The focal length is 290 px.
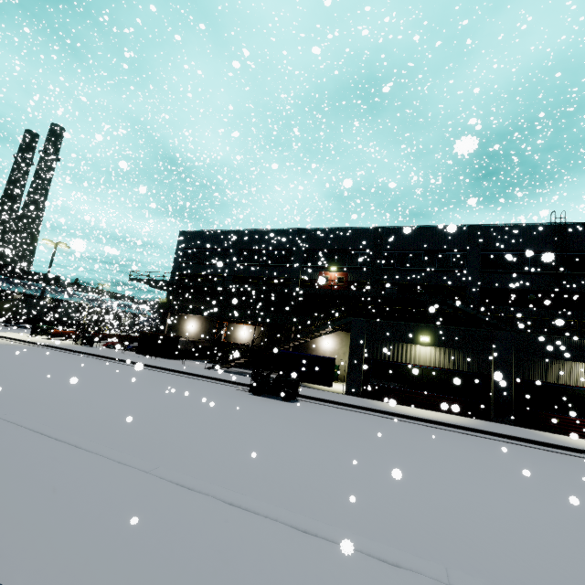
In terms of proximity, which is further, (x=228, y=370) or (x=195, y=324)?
(x=195, y=324)

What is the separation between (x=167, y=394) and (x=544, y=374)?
1930 cm

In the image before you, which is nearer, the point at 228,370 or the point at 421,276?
the point at 228,370

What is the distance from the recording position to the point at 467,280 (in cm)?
2483

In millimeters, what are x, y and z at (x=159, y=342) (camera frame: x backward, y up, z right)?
(-21984, -3744, -9996)

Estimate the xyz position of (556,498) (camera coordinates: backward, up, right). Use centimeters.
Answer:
(-742, -523, 669)

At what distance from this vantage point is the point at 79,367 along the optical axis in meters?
17.2

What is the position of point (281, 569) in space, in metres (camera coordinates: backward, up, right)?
(-3.55, -3.35, -0.13)

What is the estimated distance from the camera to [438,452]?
32.5ft

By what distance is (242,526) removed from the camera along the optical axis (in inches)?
168

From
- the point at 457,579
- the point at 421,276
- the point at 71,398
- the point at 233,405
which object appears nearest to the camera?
the point at 457,579

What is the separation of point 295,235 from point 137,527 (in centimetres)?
2927

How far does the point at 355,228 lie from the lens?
29.4 metres

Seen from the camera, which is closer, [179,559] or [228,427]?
[179,559]

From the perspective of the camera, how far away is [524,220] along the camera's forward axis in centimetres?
606

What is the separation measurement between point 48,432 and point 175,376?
12.5 m

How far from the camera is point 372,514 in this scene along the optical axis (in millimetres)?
5562

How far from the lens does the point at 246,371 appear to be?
25.4m

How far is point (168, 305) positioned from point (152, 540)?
32.7 meters

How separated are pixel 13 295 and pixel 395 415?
7086 centimetres

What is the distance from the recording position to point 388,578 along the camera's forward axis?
3639 mm

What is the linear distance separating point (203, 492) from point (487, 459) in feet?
32.1

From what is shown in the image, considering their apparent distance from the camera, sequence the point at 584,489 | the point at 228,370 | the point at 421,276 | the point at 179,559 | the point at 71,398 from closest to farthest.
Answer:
the point at 179,559, the point at 584,489, the point at 71,398, the point at 228,370, the point at 421,276
